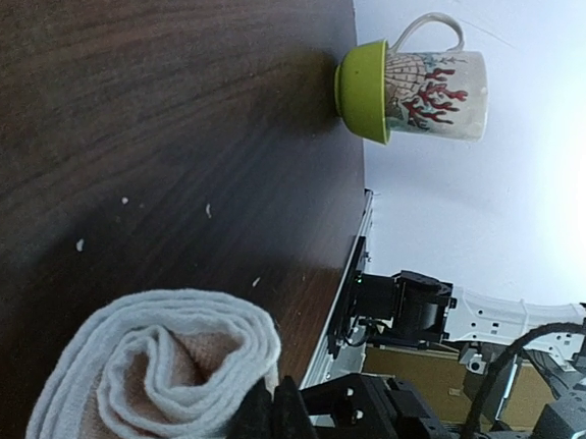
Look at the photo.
1. Please say if the dark red coral motif is on the left or right of the tool.
Right.
2. Gripper-to-mug at (387, 89) alignment offset, please.
107 mm right, 72 mm up.
3. How would the gripper need to translate, in its own coordinates, for its tips to touch the pinkish-beige towel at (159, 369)?
31 mm left, 13 mm up, 4 mm back.
4. To point my fingers straight at the dark red coral motif, up or down in my image?
Up.
5. Estimate how much forward motion is left before the fingertips draw even with the dark red coral motif.
234 mm.
6. From the tips of the fingers, how far forward along the approach axis is the mug at (387, 89)?
250 mm.
